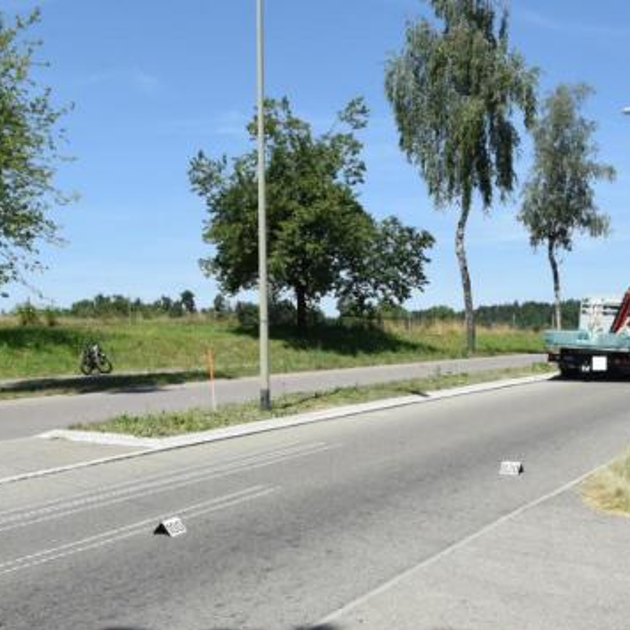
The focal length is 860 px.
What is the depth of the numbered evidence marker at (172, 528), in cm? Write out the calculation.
Edge pixels: (154, 533), (185, 525)
True span across the line of sight ≈ 28.5 cm
Span in pixels = √((185 − 154)² + (533 − 525)²) = 32 px
Distance = focal length × true span / span in pixels = 860 × 28.5 / 32 = 765.9 cm
